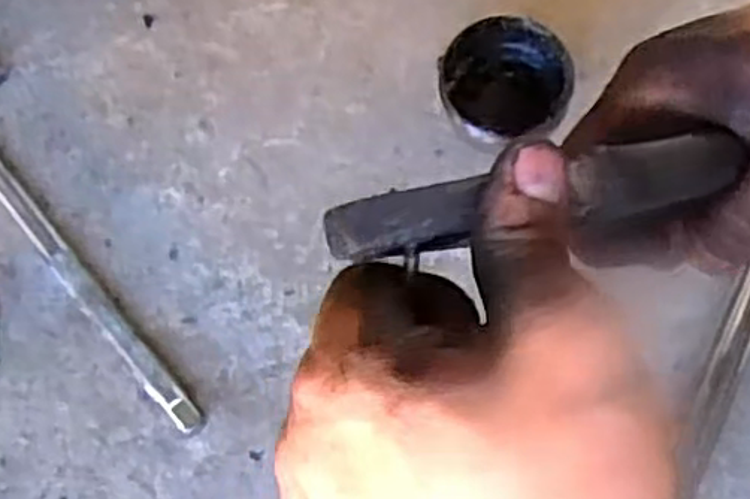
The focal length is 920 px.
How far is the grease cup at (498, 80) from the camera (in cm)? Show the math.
Opposite edges: (437, 76), (575, 76)
Real span ≈ 7.5 cm
Span in the image = 575 - 437 = 138 px
Depth = focal length · real span / span in the image = 920 · 7.5 / 138 = 50.0 cm
